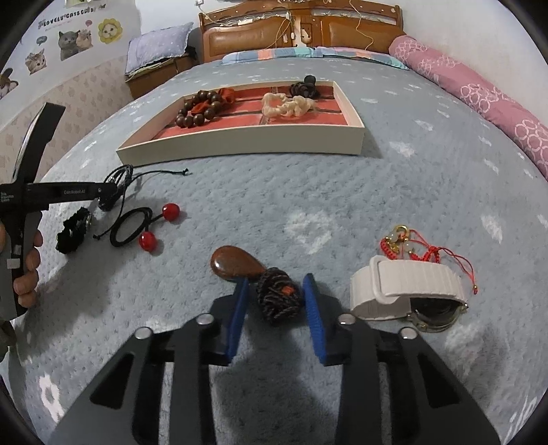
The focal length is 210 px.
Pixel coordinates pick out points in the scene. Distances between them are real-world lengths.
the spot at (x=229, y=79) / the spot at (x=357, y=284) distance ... 79.2 cm
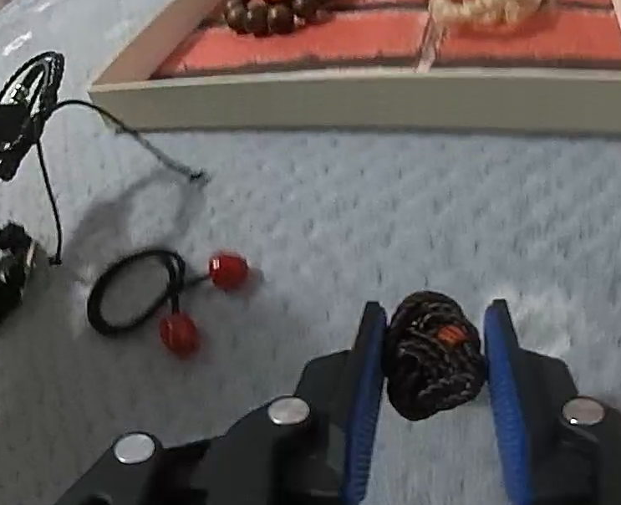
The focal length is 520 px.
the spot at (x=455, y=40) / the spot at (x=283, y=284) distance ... 18.4 cm
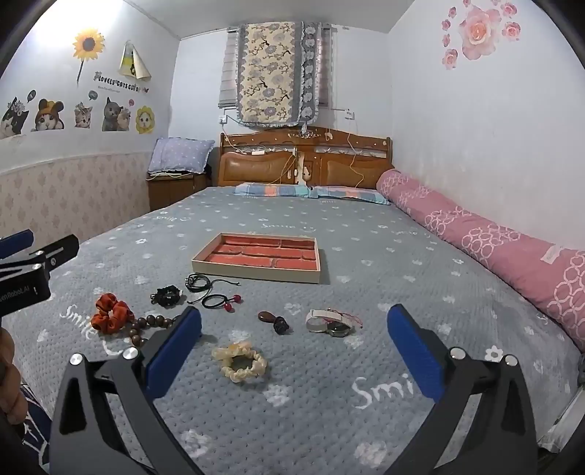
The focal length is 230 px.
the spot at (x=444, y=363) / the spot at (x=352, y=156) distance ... 228.3 cm
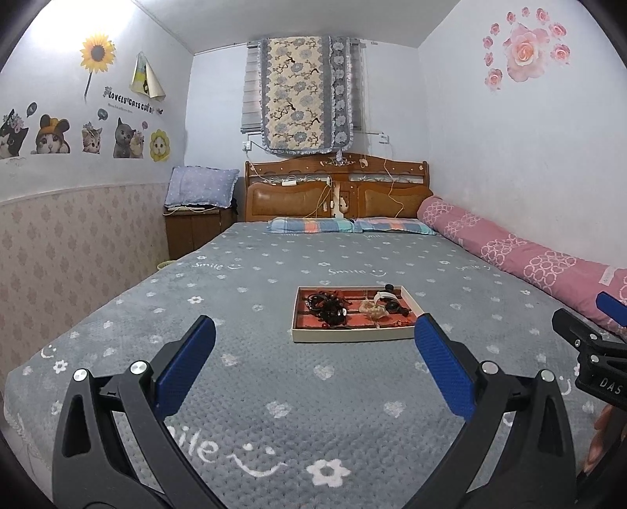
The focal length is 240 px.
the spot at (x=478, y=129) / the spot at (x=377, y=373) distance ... 175.0 cm
